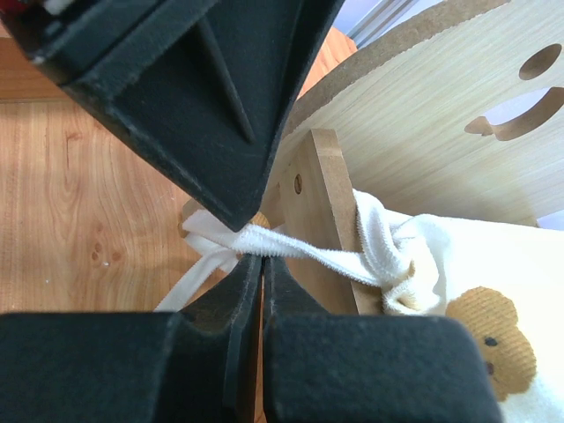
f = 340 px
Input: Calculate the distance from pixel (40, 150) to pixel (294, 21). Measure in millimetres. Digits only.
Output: 173
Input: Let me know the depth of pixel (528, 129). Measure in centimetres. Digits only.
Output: 19.7
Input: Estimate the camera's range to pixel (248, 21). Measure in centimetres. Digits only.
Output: 7.6
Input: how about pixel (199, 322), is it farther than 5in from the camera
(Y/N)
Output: N
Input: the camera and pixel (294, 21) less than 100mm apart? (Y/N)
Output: Y
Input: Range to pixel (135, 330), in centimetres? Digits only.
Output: 3.2
